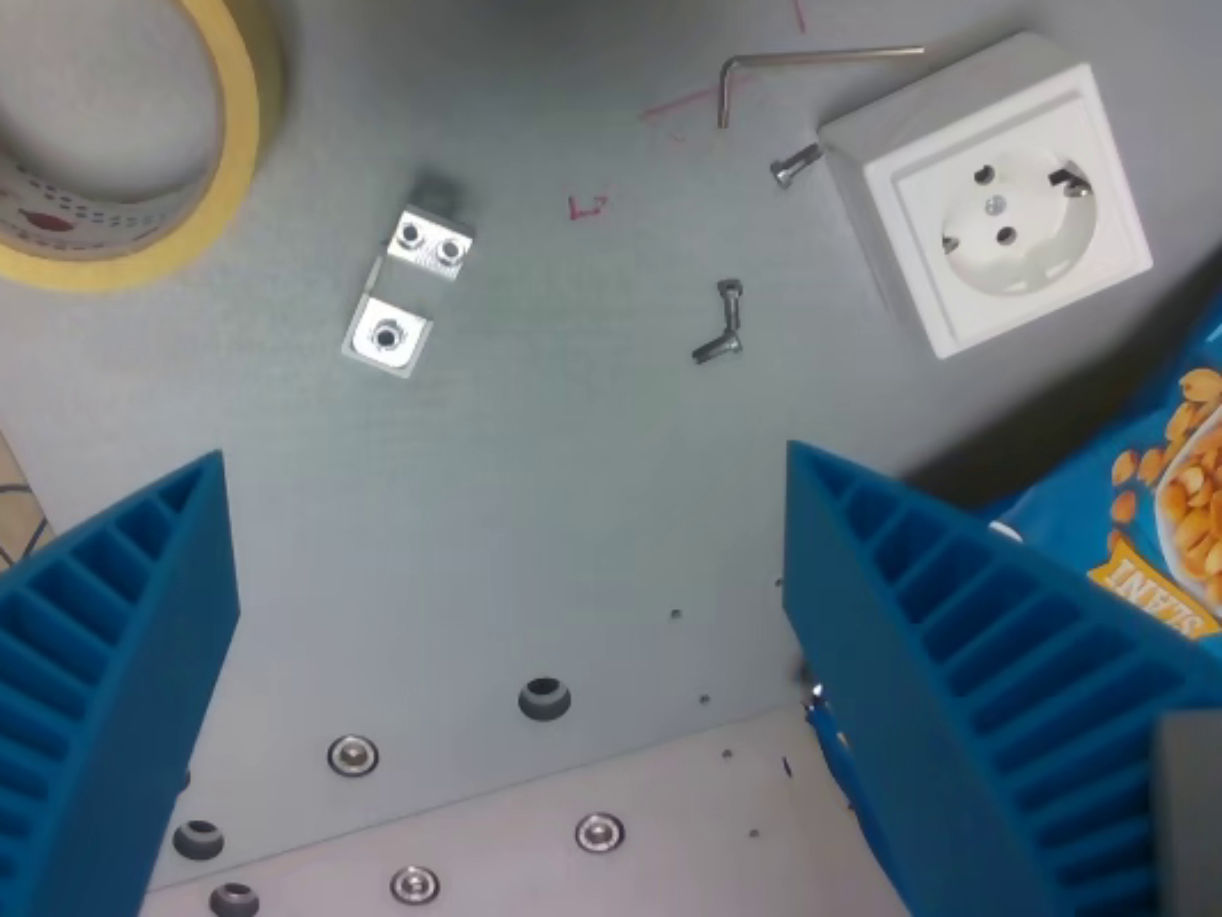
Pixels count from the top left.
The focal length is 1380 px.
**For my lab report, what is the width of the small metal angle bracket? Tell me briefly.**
Close to 0.019 metres.

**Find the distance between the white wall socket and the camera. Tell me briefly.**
Roughly 0.362 metres.

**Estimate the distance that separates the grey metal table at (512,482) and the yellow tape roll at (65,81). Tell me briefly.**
Somewhere around 0.179 metres.

